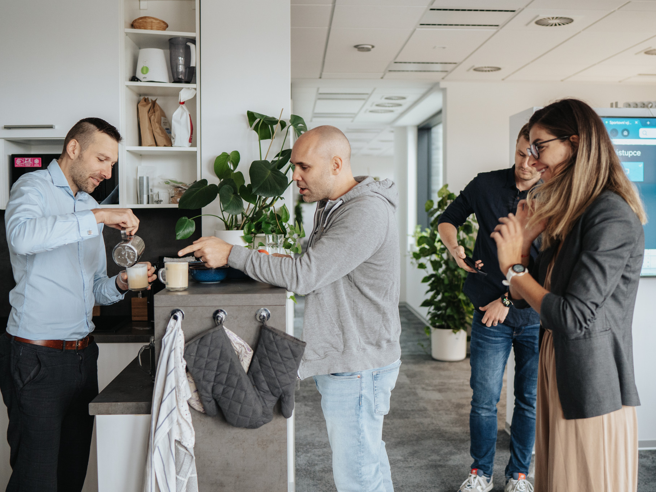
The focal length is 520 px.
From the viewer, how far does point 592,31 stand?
392 centimetres

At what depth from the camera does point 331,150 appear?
1577 mm

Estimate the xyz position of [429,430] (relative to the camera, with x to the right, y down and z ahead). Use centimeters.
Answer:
(64, 117, 327)

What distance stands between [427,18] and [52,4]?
239cm

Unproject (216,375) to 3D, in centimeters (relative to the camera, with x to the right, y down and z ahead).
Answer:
(-29, 33, 133)

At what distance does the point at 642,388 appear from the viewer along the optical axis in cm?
295

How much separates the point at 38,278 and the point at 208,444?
2.88 feet

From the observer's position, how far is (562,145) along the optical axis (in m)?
1.43

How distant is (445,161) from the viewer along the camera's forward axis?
215 inches

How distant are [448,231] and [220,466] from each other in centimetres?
156

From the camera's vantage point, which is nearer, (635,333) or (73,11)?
(73,11)

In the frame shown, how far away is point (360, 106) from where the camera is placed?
262 inches

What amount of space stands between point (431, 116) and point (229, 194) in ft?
17.7

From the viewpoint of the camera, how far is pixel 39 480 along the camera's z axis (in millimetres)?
1744

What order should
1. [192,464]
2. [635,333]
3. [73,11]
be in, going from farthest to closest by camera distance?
[635,333] → [73,11] → [192,464]

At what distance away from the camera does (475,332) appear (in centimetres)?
239

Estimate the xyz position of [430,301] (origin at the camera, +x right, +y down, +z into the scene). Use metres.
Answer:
(0.97, 0.52, 4.89)

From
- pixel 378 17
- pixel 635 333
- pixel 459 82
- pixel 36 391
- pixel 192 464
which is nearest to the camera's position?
pixel 192 464

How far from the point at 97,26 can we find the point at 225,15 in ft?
2.00

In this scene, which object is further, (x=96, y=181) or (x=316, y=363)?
(x=96, y=181)

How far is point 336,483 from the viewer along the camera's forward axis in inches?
61.9

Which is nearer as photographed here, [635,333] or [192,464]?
[192,464]

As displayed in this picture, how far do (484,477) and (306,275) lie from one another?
166 centimetres
